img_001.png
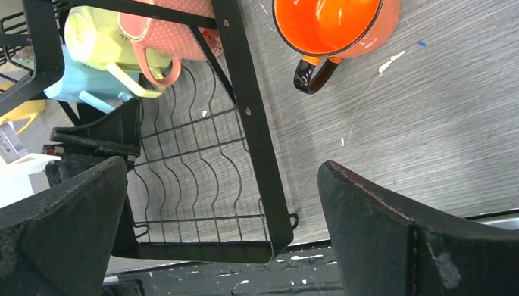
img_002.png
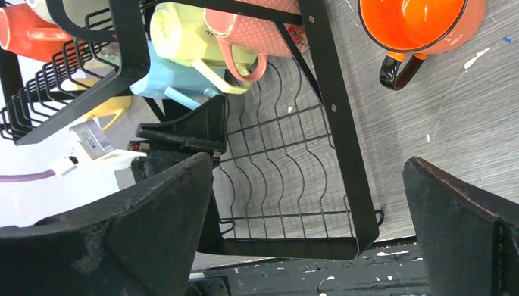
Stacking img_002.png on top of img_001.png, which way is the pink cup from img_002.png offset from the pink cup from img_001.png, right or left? right
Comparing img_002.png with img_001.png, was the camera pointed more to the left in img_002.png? yes
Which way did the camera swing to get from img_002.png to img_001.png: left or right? right
